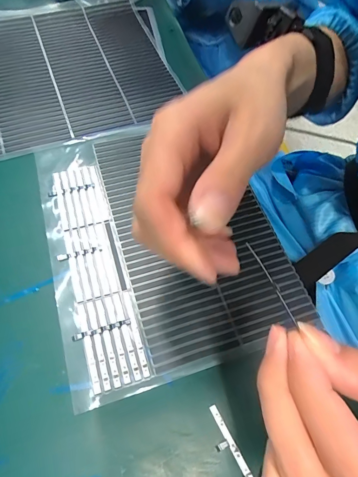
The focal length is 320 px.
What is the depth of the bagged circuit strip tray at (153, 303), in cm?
26.8
